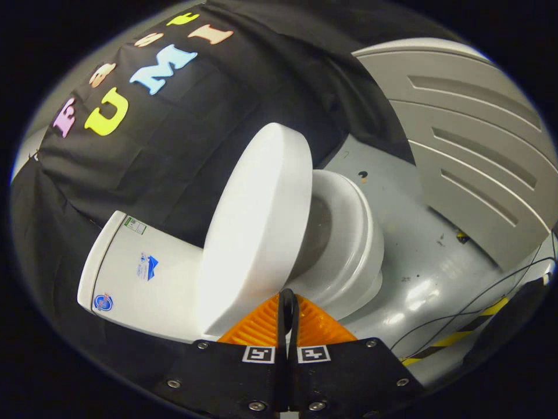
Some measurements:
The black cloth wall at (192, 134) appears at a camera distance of 851 mm.
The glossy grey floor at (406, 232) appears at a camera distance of 495 mm.
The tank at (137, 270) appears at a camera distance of 352 mm.
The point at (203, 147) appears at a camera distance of 900 mm.
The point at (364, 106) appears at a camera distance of 770 mm.
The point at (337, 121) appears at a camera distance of 1001 mm.
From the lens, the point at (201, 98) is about 765 mm away.
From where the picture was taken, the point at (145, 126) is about 753 mm away.
